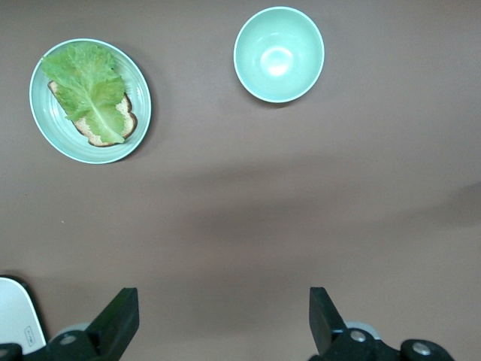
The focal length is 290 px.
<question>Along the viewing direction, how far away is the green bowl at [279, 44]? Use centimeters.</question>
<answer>46.3 cm, roughly.</answer>
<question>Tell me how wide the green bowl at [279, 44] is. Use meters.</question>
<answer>That'd be about 0.134 m.</answer>
